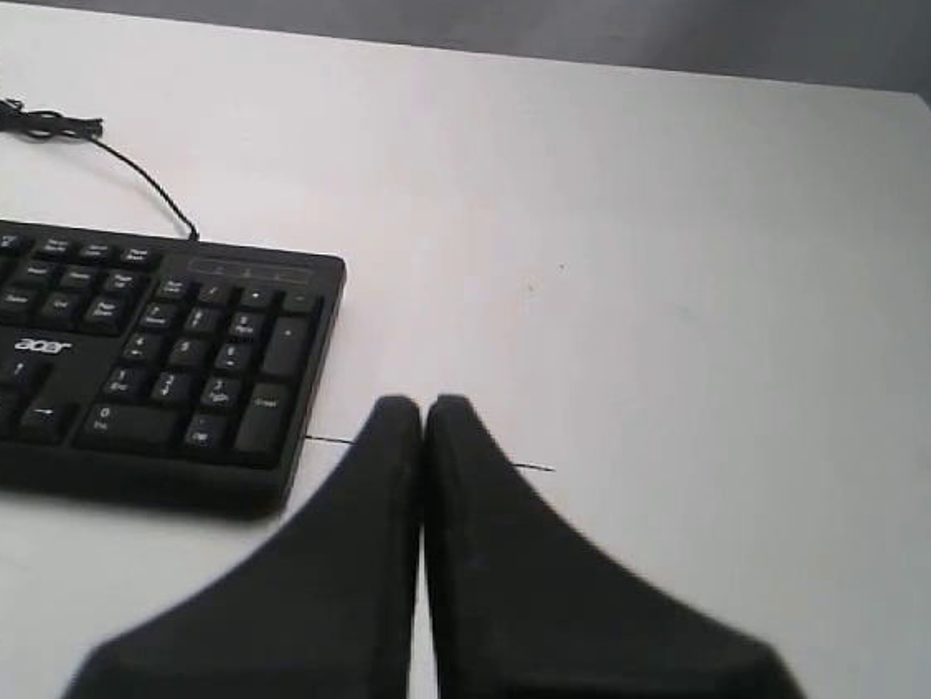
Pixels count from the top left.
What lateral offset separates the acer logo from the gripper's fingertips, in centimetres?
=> 16 cm to the left.
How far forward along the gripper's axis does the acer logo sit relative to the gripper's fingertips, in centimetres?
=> Approx. 21 cm.
